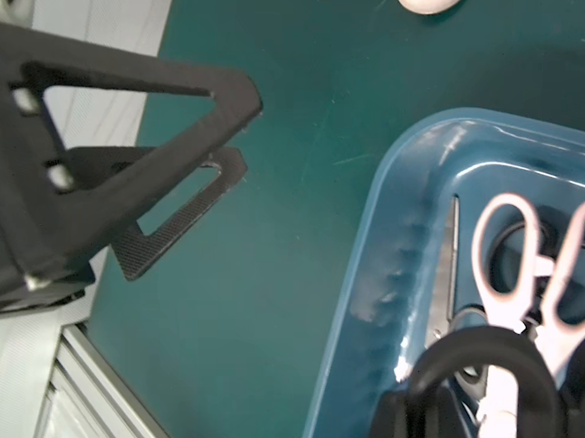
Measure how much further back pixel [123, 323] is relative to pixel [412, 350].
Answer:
Looks like 213 millimeters.
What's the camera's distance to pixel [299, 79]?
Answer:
Estimated at 321 millimeters.
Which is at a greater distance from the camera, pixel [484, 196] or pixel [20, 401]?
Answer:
That's pixel [20, 401].
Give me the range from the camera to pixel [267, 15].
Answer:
Estimated at 347 millimeters.
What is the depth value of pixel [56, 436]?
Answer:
Pixel [56, 436] sits about 537 millimeters away.
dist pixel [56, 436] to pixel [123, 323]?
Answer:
Around 171 millimeters.
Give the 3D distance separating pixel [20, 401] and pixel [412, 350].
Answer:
492 millimeters
